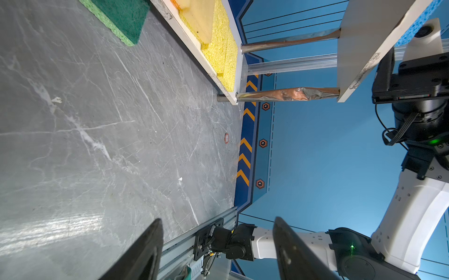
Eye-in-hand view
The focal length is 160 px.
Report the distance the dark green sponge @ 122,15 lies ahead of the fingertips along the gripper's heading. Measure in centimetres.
I'd say 18.4 cm.
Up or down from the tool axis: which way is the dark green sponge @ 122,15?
Go up.
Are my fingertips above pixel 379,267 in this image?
Yes.
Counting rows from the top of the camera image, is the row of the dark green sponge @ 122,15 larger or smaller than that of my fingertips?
The row number is smaller for the dark green sponge @ 122,15.
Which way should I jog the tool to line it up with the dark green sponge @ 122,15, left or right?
The answer is left.
